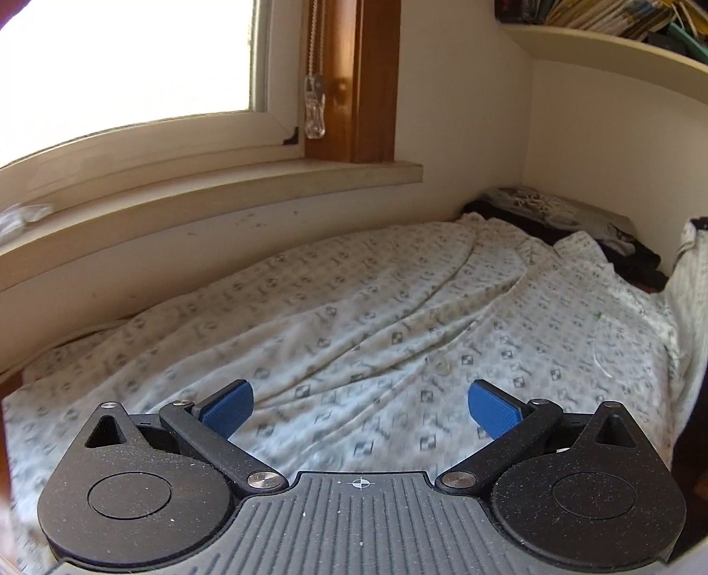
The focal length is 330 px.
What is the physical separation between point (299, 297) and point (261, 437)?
14.8cm

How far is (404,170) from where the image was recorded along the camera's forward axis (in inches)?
16.67

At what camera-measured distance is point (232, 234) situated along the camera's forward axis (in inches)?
12.74

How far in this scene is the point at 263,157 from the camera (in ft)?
1.342

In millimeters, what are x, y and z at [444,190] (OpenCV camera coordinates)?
(146, -196, 566)

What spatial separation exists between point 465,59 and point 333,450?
24.88 inches

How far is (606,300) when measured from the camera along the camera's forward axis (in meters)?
0.331

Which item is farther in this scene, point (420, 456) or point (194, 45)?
point (194, 45)

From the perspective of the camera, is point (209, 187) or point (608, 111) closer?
point (209, 187)

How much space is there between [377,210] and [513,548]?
0.452 m

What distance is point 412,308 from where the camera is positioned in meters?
0.291

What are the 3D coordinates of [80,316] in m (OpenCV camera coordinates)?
(-0.260, 0.015, 0.224)

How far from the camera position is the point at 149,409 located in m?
0.163

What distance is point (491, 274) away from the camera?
1.216ft

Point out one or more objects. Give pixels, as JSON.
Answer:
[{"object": "window sill", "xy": [212, 194]}]

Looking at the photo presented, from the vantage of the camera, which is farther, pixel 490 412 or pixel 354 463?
pixel 354 463

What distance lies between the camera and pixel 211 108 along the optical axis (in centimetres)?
35.1

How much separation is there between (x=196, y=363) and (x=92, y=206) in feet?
0.636
